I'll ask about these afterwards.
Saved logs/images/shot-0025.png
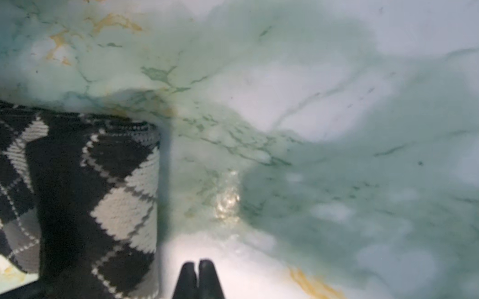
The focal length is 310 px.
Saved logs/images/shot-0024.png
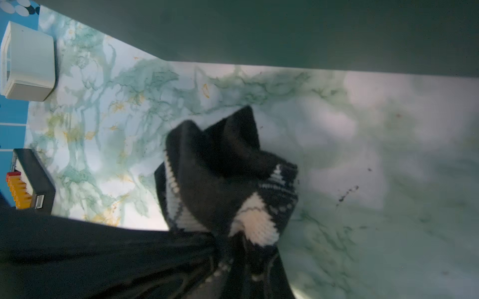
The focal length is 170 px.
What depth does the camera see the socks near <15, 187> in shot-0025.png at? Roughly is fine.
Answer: 0.14 m.
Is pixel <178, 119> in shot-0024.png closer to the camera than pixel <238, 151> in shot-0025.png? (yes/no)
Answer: No.
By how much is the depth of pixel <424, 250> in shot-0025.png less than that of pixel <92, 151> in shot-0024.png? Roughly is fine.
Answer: 0.10 m.
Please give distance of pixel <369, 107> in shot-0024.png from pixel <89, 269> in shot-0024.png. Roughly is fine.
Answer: 0.13 m.
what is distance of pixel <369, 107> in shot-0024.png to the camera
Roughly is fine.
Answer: 0.09 m.
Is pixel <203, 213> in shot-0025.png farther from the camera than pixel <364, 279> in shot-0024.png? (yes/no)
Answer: Yes.
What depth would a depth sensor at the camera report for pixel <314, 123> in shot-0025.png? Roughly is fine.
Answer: 0.11 m.
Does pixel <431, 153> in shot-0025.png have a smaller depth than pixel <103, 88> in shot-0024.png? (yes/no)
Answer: Yes.
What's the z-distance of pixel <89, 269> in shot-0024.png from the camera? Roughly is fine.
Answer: 0.05 m.
